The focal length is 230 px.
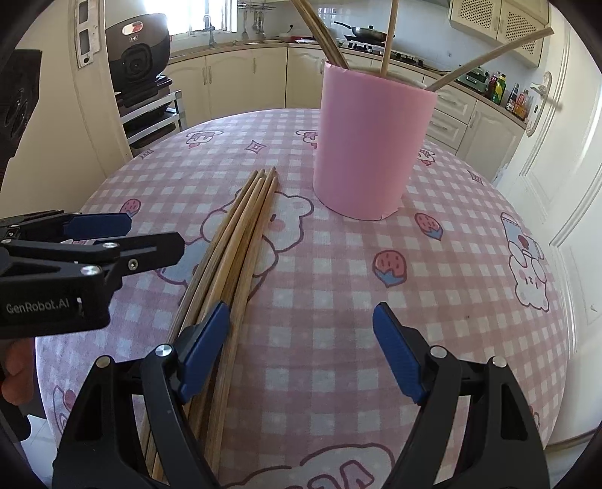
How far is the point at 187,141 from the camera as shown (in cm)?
25.8

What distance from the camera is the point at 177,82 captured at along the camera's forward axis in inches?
40.50

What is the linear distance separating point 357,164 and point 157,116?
0.877m

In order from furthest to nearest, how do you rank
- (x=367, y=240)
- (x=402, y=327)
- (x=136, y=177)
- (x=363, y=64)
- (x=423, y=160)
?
(x=363, y=64) → (x=423, y=160) → (x=136, y=177) → (x=367, y=240) → (x=402, y=327)

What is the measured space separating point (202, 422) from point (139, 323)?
72mm

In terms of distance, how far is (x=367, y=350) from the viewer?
0.379 ft

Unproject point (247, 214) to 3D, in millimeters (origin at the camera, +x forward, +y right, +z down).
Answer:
(164, -38, -22)

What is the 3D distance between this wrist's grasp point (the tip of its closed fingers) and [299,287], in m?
0.015

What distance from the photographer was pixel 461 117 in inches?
44.16

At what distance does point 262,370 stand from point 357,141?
143 mm

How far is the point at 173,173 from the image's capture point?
8.22 inches

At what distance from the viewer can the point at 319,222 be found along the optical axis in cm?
17.4

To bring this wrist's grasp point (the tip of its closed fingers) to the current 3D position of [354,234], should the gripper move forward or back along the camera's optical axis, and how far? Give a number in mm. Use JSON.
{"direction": "forward", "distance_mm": 39}

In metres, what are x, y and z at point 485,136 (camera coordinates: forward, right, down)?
(1.072, 1.259, -0.736)

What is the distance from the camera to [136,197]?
18.5 cm

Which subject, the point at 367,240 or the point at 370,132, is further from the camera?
the point at 367,240

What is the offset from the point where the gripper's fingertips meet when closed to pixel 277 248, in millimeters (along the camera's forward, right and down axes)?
(27, -16, -34)

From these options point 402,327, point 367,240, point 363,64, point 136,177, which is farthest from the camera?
point 363,64

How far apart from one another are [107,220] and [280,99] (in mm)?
2217

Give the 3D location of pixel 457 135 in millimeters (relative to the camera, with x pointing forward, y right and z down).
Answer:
(1223, 1102, -771)

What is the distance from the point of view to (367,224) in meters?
0.176

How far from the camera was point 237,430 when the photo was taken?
8.4 cm

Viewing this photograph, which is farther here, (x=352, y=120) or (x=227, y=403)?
(x=352, y=120)

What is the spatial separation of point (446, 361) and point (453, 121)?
5.739 feet

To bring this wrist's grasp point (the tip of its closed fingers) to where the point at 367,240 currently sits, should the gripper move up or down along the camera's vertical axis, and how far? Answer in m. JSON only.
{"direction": "up", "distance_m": 0.040}

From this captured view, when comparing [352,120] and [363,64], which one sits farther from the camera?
[363,64]

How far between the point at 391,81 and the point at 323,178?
0.306ft
